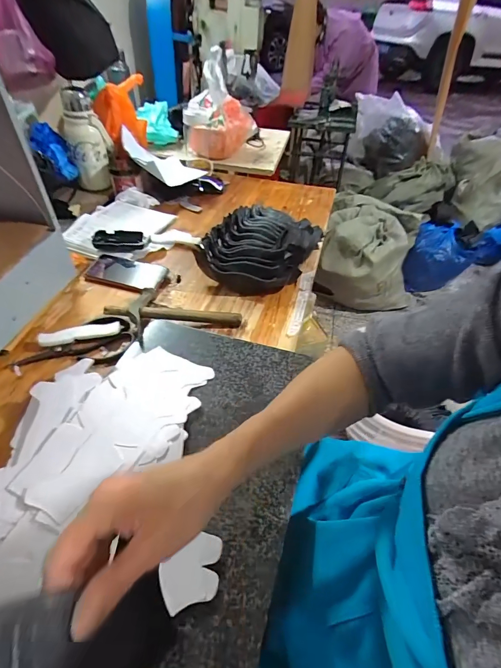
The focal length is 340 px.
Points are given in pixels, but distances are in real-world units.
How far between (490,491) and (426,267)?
2056mm

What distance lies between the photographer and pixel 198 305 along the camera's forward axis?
0.68m

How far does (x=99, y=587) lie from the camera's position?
0.20 metres

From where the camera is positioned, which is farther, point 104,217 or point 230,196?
point 230,196

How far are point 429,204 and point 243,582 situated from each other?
258.0 cm

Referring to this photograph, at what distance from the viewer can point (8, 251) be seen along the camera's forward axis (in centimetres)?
55.8

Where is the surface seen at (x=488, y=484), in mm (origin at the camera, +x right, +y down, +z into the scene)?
(135, 85, 195)

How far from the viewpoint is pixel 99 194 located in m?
1.02

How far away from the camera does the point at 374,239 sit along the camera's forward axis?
164.7 cm

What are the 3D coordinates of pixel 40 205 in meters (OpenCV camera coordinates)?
(-0.379, -0.231, 0.621)

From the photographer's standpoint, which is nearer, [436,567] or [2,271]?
[436,567]

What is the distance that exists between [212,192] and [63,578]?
1075 mm

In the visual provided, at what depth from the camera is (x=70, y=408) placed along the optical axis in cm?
45.4

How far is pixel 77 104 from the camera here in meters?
0.94

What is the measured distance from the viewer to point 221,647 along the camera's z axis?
299 millimetres

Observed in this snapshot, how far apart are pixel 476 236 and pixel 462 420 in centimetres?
221.3

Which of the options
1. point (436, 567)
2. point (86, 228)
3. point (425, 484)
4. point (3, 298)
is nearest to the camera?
point (436, 567)

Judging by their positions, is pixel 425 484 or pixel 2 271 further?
pixel 2 271

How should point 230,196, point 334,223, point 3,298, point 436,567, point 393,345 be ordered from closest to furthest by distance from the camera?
point 436,567 < point 393,345 < point 3,298 < point 230,196 < point 334,223

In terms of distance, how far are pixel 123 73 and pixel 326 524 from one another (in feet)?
5.81

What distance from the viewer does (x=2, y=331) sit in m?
0.54

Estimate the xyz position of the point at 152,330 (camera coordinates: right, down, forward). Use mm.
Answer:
(-167, -5, 584)

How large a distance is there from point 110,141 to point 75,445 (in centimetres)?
96.9
